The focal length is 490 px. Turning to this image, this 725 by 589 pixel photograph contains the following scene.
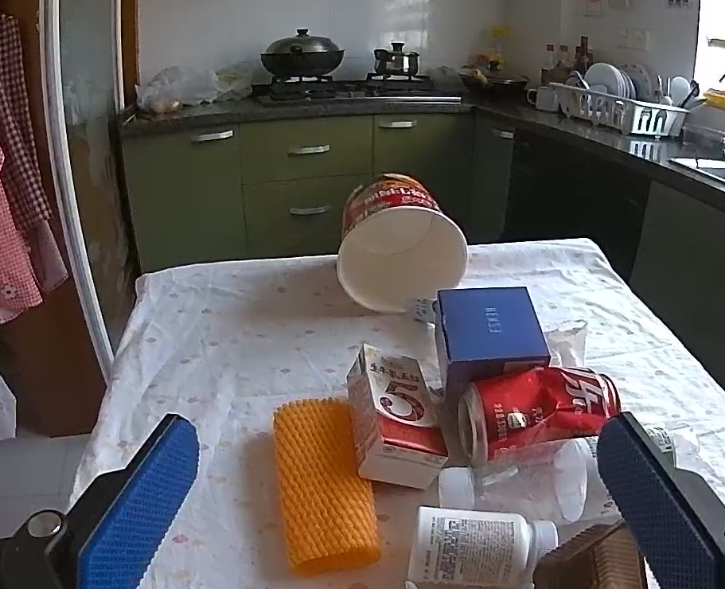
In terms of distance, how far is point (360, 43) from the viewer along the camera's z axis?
196.3cm

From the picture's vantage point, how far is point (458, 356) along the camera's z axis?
34.4cm

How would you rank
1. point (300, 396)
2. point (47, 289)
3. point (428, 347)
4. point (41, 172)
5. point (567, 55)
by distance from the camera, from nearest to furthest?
point (300, 396) → point (428, 347) → point (41, 172) → point (47, 289) → point (567, 55)

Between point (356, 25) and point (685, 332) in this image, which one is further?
point (356, 25)

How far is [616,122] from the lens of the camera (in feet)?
4.40

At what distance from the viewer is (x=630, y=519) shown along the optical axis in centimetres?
8.3

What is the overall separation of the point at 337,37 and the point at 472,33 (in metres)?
0.67

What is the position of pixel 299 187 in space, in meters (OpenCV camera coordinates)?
(-0.223, -0.375, 1.685)

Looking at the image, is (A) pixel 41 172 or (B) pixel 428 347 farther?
(A) pixel 41 172

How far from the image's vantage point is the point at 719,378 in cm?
87.0

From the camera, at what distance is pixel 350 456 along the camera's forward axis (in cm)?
32.6

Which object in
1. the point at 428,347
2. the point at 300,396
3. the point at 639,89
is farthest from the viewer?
the point at 639,89

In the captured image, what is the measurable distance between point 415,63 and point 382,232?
5.333 ft

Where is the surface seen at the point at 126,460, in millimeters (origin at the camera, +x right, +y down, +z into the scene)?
(-188, 131, 341)

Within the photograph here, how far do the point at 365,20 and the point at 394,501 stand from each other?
2097mm

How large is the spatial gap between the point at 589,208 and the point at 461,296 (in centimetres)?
104.1

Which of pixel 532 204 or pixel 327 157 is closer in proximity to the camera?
pixel 532 204

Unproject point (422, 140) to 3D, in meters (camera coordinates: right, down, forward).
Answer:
(0.218, -0.563, 1.721)

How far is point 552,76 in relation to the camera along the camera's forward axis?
5.668ft

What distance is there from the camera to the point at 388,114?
1649 mm

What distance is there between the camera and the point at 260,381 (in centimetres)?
43.4

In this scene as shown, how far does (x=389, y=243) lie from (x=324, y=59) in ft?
4.79

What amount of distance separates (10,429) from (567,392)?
121.0 cm
